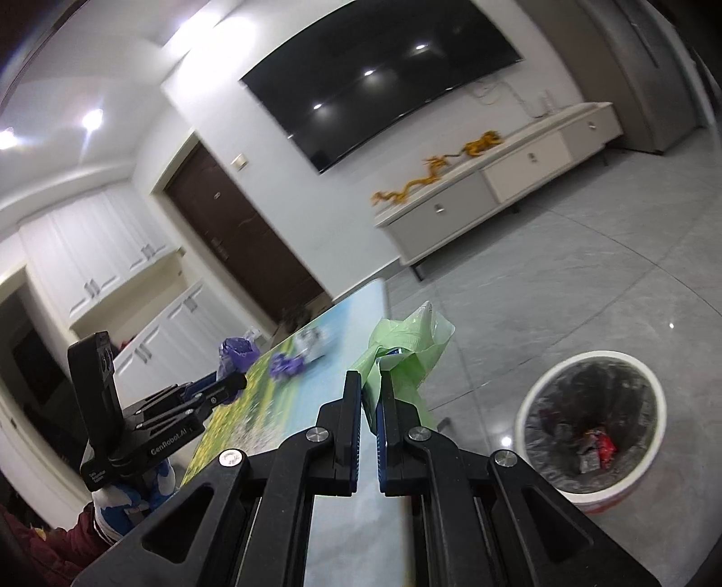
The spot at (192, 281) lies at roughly 2.44m from the camera.
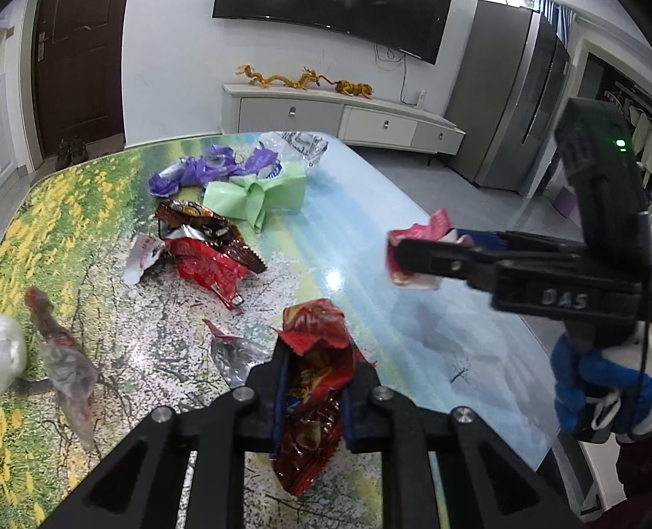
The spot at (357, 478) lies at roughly 0.12m from the camera.
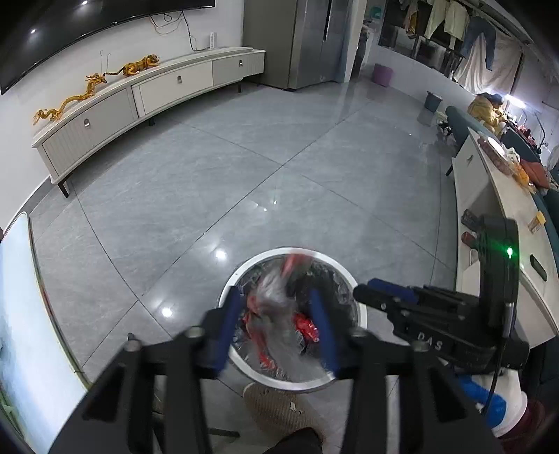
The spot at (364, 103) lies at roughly 1.69m from the camera.
